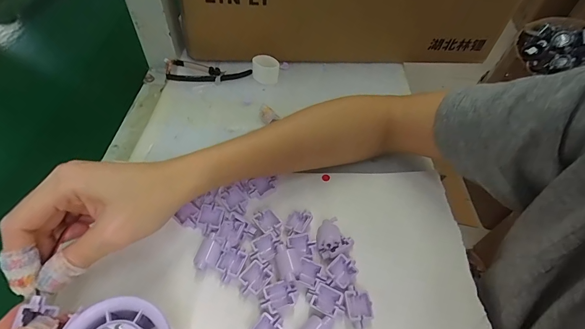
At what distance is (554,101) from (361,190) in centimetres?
16.0

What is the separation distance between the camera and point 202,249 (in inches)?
9.93

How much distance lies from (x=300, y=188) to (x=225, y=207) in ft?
0.241

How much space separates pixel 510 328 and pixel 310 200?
17.3 centimetres

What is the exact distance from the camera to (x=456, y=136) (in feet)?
0.813

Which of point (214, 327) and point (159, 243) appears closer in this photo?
point (214, 327)

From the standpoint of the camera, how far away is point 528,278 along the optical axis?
0.665 feet

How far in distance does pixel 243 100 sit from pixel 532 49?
904 millimetres

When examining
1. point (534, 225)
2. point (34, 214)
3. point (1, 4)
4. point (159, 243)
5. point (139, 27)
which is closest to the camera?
point (34, 214)

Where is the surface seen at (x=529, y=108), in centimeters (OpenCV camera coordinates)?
(15.5, -3.7, 21.0)

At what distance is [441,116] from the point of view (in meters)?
0.260

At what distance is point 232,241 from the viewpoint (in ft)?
0.826

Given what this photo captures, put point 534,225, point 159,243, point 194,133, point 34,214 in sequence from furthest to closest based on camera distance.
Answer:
point 194,133 > point 159,243 > point 534,225 > point 34,214

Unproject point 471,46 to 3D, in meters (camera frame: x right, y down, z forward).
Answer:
(0.238, -0.156, 0.427)

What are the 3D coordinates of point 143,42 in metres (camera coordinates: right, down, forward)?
(-0.182, -0.149, 0.394)

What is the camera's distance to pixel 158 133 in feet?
1.127

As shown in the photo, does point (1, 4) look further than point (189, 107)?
Yes

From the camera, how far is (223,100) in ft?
1.251

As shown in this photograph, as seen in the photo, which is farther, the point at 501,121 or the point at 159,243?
the point at 159,243

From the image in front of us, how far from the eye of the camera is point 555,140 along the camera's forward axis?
198 mm

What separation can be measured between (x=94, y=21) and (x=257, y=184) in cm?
60.8

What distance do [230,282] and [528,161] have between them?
228mm

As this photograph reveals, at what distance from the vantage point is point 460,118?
246 mm
